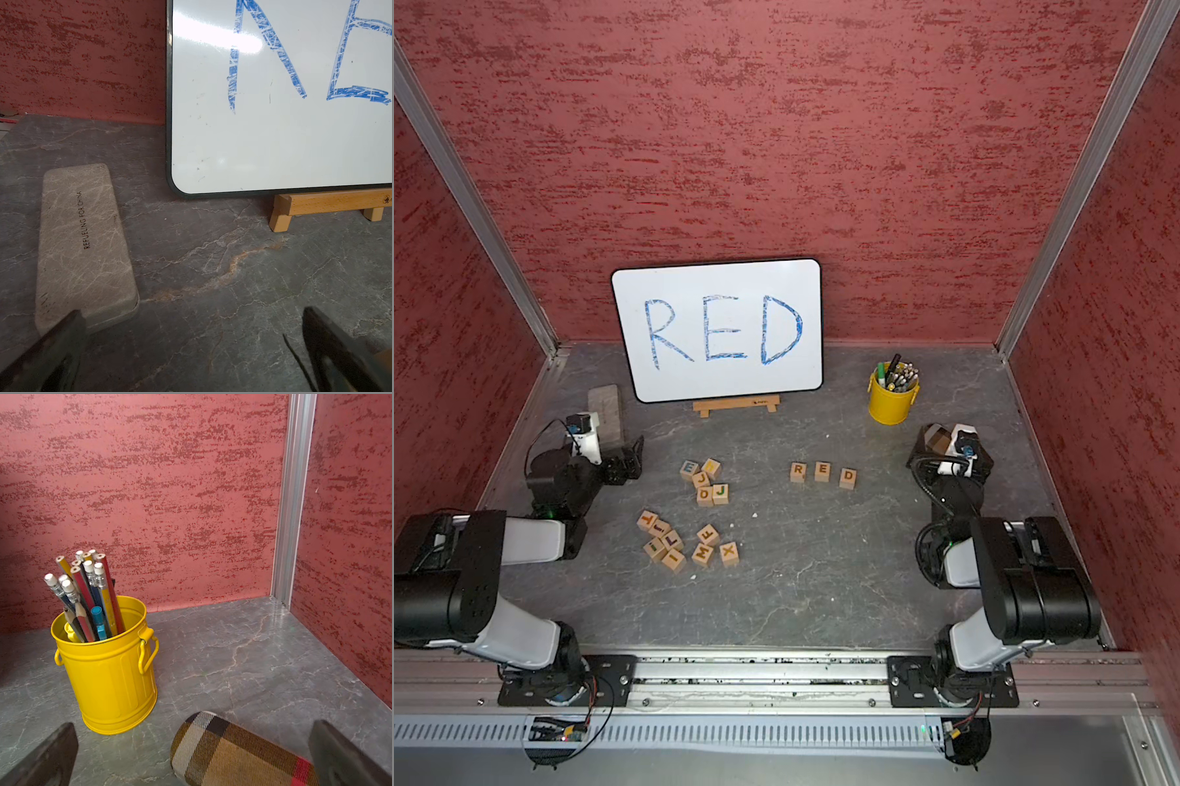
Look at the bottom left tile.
Figure out whether the yellow pencil cup seen at (112,673) lies left or right of the hand.
Answer: Left
what's the side-to-side gap from the fingers to the plaid case seen at (241,766)
A rough figure will do. Say it as you would aloud.
Answer: Four centimetres to the right
Homework: in the wrist camera image, how far above or below the gripper axis is the plaid case seen at (241,766)? A rough figure will do. Say it as you would aloud.
Answer: Eleven centimetres down
